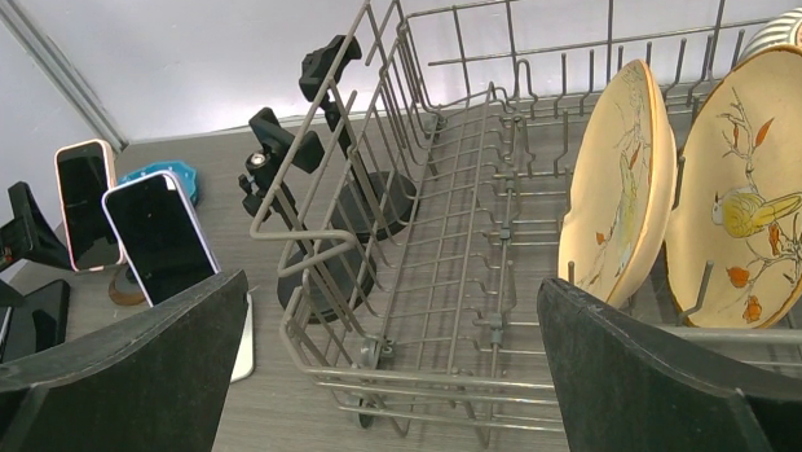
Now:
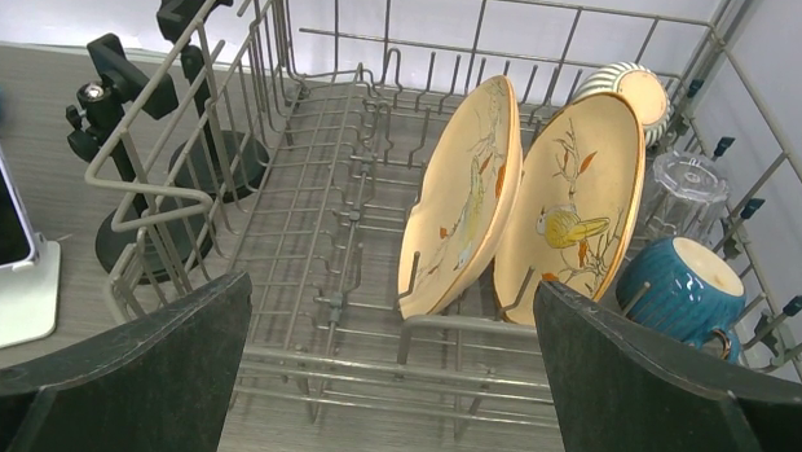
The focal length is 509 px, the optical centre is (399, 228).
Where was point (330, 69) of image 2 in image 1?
[463, 94]
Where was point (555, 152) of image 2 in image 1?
[721, 129]
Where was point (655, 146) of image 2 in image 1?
out of view
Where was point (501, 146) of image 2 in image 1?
[648, 136]
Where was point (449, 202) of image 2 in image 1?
[602, 205]
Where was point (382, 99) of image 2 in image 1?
[518, 112]
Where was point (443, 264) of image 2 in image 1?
[603, 272]
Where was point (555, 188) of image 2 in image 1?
[728, 169]
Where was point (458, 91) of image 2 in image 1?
[598, 87]
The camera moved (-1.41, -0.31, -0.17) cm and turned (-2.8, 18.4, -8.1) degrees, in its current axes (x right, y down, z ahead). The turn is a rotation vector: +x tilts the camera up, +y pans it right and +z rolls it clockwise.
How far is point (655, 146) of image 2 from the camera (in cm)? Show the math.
In image 1: out of view, so can't triangulate
Estimated depth ≈ 56.2 cm
